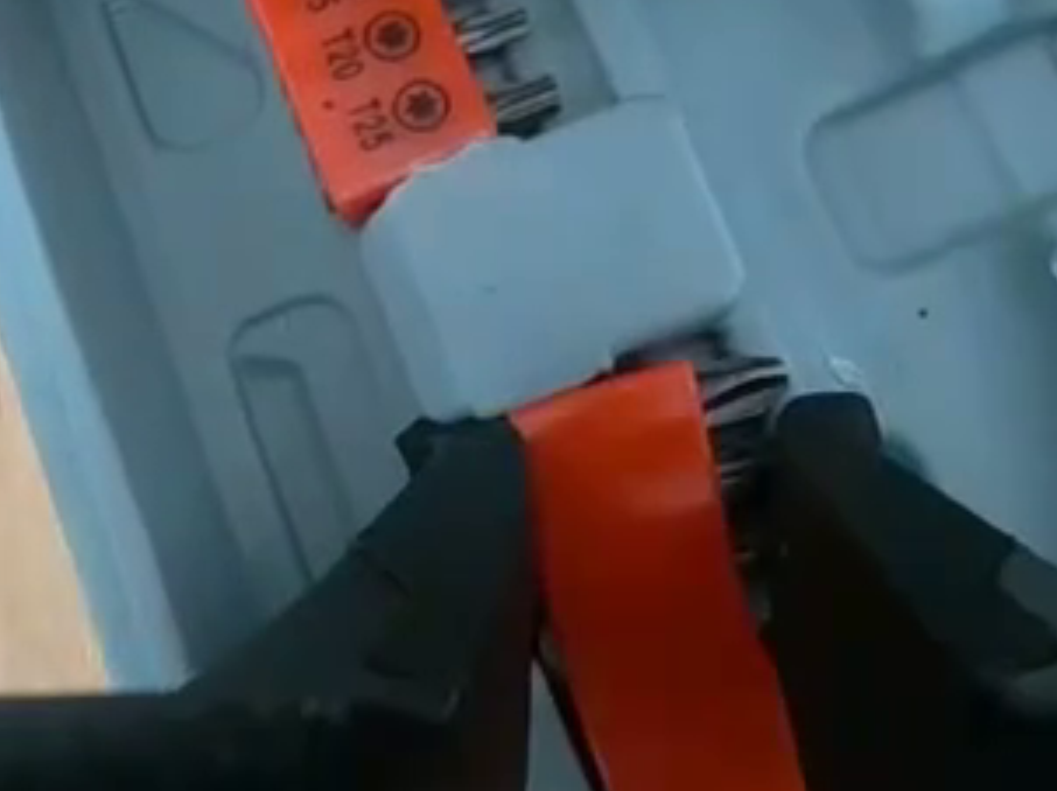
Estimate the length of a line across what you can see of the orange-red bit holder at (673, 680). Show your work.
Physical size ≈ 1.5 cm
Opposite edges: (567, 674), (753, 623)
Size in the image = √((753 − 567)² + (674 − 623)²) = 193 px
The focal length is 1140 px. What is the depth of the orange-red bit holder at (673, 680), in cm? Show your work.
Distance = focal length × physical size / size in the image = 1140 × 1.5 / 193 = 8.9 cm
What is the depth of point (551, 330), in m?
0.086
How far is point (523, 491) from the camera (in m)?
0.085
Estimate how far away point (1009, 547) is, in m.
0.075
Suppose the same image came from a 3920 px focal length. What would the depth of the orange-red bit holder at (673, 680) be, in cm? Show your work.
Distance = focal length × physical size / size in the image = 3920 × 1.5 / 193 = 30.5 cm
